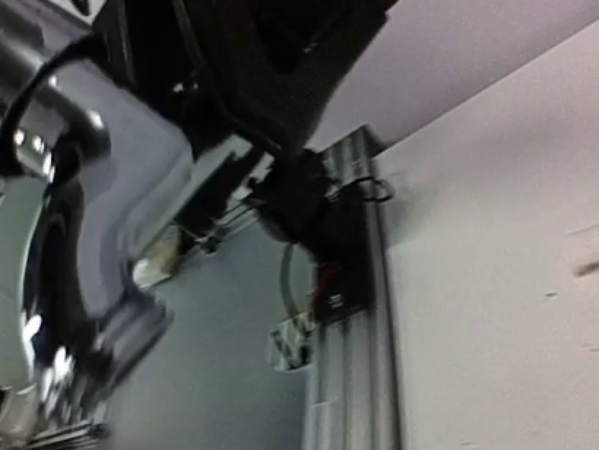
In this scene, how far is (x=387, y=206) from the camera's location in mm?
607

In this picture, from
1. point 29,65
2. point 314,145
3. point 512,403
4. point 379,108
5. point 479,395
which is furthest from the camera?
point 314,145

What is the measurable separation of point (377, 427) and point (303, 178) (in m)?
0.25

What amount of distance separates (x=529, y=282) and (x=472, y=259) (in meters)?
0.07

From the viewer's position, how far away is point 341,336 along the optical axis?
506 mm

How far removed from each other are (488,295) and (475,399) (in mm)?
98

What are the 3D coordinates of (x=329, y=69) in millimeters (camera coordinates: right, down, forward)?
(8, -37, 117)

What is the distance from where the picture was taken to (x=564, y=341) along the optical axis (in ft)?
1.16

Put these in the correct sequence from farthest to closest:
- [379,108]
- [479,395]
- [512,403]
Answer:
[379,108]
[479,395]
[512,403]

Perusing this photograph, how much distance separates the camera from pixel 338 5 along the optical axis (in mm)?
127

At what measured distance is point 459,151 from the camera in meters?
0.58

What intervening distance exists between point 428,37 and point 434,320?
354mm

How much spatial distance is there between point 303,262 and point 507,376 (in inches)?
12.68

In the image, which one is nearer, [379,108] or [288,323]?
[288,323]

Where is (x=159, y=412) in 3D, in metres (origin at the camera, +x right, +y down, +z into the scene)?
(-0.190, 0.261, 0.647)

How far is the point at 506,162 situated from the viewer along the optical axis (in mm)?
512

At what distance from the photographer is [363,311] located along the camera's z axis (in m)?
0.51

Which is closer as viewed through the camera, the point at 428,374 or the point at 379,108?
the point at 428,374

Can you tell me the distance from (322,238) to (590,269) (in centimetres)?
29.0

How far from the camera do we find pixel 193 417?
1.940 ft

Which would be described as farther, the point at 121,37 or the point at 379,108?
the point at 379,108

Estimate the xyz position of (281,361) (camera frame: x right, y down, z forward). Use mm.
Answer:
(-19, 151, 545)

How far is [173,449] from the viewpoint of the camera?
577mm
